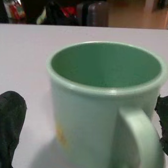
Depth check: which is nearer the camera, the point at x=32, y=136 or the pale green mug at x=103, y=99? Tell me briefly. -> The pale green mug at x=103, y=99, it seems.
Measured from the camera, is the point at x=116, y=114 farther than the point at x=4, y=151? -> Yes
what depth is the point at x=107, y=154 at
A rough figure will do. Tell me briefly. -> Around 14 centimetres.
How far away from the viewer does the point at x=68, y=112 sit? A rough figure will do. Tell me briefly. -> The depth is 13 centimetres.
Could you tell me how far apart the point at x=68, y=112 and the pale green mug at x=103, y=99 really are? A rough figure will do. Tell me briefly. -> About 3 centimetres.
